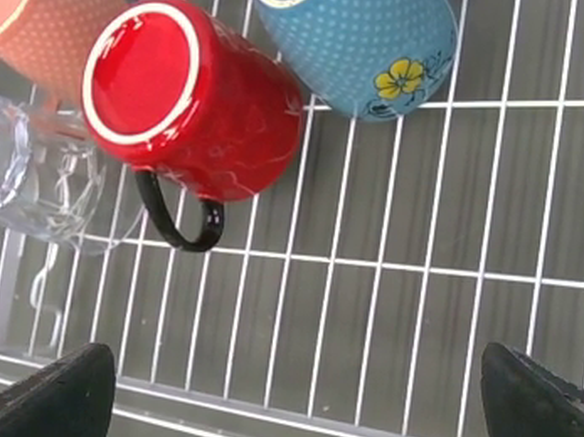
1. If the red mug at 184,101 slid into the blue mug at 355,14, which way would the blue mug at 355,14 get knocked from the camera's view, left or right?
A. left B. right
B
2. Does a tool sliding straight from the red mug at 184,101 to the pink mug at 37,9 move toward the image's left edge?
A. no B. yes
B
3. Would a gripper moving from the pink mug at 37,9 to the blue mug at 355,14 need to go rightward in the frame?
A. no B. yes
B
